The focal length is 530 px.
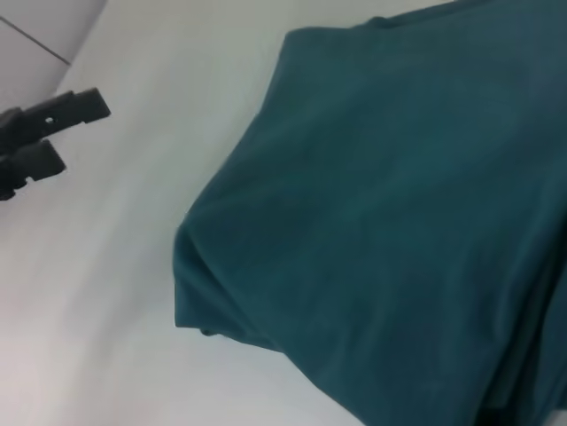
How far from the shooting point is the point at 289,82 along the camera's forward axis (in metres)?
0.438

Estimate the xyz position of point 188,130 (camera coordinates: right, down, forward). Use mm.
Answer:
(-95, -80, 508)

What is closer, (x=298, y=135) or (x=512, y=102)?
(x=512, y=102)

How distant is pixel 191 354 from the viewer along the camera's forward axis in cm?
39.0

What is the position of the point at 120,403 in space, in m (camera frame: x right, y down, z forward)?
(-0.131, 0.146, 0.422)

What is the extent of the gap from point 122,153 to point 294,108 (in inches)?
9.31

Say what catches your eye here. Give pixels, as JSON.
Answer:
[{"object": "cloth", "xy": [381, 203]}]

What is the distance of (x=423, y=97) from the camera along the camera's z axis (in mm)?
343

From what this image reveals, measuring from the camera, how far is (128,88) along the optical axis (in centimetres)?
61.5

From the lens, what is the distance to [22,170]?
0.323 m

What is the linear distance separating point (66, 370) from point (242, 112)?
27.5cm

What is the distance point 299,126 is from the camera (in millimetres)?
388

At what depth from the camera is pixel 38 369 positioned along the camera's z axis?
19.92 inches

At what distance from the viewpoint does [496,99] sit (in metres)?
0.311

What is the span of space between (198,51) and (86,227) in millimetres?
213

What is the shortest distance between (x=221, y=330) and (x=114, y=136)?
323 millimetres

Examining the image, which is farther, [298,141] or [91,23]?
[91,23]

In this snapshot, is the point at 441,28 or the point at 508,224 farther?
the point at 441,28
